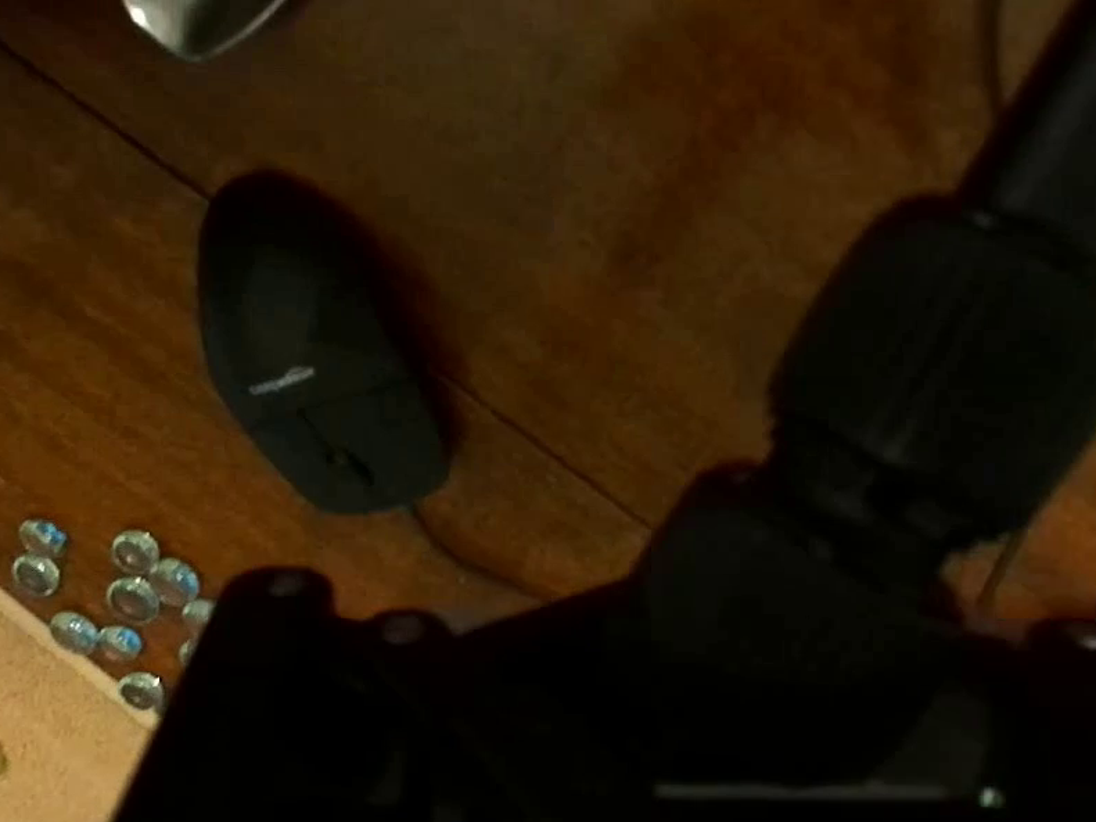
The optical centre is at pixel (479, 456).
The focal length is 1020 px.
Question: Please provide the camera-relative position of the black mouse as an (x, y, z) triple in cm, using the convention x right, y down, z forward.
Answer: -4.4, -2.7, 27.7

